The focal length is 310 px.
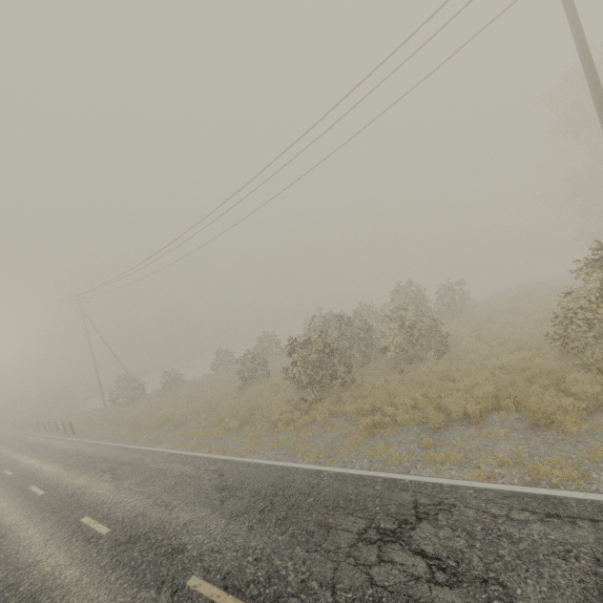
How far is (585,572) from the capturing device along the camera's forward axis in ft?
12.6

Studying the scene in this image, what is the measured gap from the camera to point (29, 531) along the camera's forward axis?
9653 mm

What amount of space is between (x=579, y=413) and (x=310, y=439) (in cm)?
728

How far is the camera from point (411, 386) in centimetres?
1187

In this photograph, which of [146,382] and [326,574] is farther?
[146,382]

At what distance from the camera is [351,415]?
11213 mm

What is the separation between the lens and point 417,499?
5984 millimetres

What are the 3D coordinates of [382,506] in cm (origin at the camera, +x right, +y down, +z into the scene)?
(160, 408, 608)

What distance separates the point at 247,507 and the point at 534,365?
9222 mm

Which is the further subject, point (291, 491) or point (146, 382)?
point (146, 382)

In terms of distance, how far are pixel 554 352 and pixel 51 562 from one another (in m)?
16.5

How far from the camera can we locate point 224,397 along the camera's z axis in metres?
19.9

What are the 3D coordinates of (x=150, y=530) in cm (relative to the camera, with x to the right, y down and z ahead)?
(-377, 573, 763)

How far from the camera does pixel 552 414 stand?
7.40 m

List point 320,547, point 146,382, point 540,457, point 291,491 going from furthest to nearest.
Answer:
point 146,382
point 291,491
point 540,457
point 320,547

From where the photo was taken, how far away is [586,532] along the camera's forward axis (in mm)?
4353

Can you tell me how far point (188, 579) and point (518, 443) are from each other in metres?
7.44

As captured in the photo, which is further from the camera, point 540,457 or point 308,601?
point 540,457

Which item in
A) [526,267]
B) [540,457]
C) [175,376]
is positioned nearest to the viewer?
[540,457]

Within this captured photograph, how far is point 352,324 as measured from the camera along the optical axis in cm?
1667

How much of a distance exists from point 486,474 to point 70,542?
10643mm
